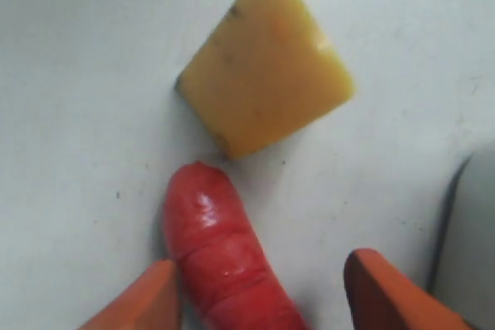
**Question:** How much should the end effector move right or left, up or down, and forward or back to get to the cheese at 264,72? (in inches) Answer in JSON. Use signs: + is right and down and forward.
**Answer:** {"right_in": -0.1, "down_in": -2.5, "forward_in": 0.0}

